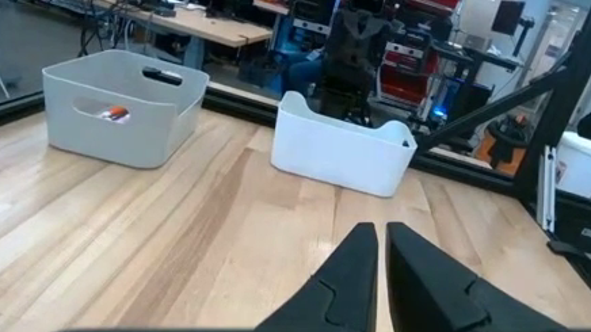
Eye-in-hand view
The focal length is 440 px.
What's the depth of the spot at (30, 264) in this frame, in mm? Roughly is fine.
The depth is 342mm.

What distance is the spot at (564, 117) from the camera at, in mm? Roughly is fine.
Depth: 697mm.

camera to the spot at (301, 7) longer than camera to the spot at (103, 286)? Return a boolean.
True

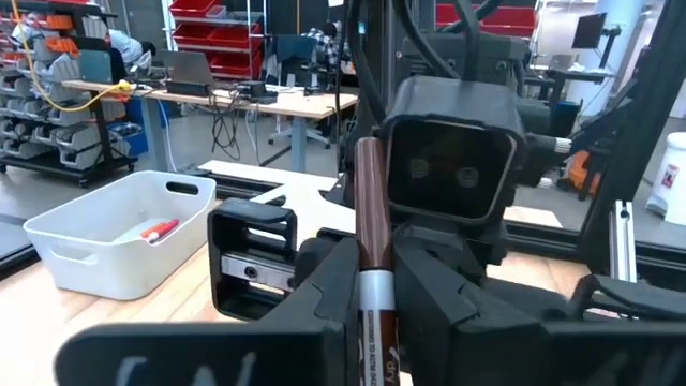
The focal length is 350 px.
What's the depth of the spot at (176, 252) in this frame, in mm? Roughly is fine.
The depth is 439mm.

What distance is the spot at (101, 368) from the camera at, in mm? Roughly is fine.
Depth: 35mm.

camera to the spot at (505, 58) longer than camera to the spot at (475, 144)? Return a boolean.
True

